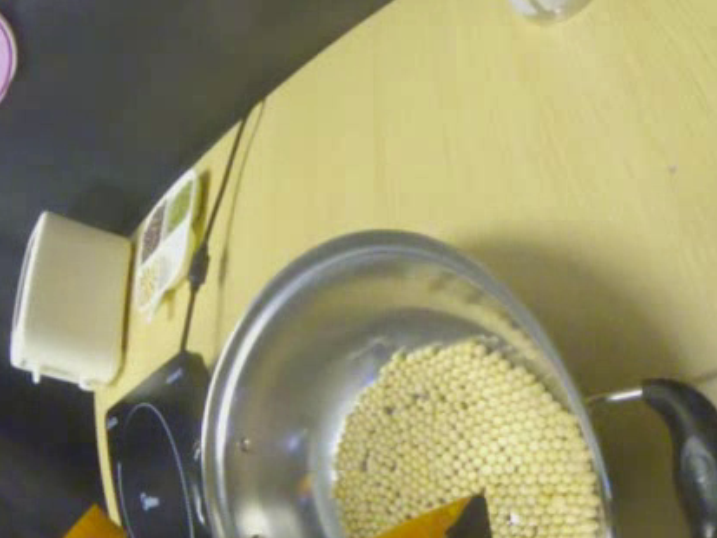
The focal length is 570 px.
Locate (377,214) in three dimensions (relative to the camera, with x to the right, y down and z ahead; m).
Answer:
(0.013, -0.043, 0.401)

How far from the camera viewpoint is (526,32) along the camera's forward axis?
1.173 feet

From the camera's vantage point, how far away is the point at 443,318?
295mm

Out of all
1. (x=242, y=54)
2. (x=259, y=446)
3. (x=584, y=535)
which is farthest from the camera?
(x=242, y=54)

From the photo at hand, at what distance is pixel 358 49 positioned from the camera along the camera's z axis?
0.519m

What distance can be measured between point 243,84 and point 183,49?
3.67 inches

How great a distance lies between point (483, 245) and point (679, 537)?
20.7 centimetres

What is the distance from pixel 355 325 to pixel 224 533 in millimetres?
184

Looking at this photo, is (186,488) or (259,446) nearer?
(259,446)

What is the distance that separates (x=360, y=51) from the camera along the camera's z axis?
1.693 feet

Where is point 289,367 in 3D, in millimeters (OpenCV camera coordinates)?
(-46, 66, 346)

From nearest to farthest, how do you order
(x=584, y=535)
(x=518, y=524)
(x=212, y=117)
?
(x=584, y=535) → (x=518, y=524) → (x=212, y=117)

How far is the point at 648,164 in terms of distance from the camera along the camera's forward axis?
252 millimetres

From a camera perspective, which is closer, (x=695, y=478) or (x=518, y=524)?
(x=695, y=478)

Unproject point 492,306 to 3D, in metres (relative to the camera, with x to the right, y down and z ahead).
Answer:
(0.055, 0.018, 0.225)

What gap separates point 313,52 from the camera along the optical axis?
22.58 inches

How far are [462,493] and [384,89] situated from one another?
0.356 meters

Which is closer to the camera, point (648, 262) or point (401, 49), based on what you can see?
point (648, 262)

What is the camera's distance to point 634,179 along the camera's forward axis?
25.6 cm

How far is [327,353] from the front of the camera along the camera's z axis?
13.44 inches

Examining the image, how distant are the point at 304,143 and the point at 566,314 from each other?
1.132 feet

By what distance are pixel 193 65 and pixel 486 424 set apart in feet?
1.699

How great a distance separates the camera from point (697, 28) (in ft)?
0.838
